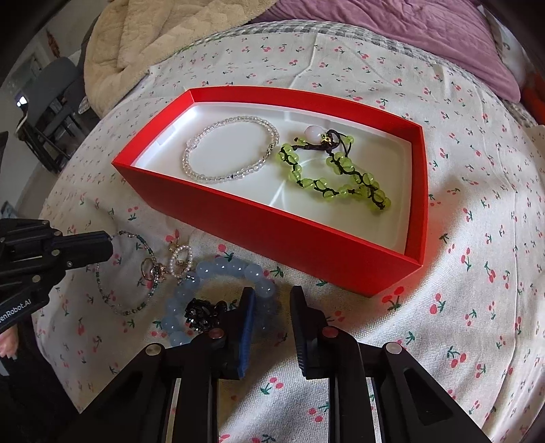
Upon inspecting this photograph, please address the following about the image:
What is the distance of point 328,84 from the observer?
0.626 feet

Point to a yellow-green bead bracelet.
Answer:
(340,177)

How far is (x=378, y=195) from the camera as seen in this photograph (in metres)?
0.09

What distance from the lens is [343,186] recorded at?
97 mm

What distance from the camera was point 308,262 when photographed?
103mm

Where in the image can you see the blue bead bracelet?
(218, 269)

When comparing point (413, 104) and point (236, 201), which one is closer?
point (236, 201)

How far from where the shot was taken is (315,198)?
0.10 m

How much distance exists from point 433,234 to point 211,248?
0.15m

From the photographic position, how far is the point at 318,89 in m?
0.19

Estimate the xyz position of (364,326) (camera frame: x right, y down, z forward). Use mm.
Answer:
(47, 44, 94)

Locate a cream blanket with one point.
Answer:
(146, 37)

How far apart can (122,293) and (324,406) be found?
16.1cm

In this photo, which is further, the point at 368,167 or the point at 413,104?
the point at 413,104

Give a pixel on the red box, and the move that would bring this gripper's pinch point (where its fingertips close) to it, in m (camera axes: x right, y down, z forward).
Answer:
(306,245), offset (0.013, -0.034, -0.044)

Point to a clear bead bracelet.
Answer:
(231, 153)

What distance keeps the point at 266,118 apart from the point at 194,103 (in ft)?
0.24

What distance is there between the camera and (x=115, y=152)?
204mm

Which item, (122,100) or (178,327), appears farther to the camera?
(122,100)

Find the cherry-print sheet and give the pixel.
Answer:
[477,272]

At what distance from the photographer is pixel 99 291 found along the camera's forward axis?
0.13 m

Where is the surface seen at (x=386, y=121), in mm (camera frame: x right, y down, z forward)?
(68, -71, 98)

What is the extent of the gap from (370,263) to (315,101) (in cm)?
10.4
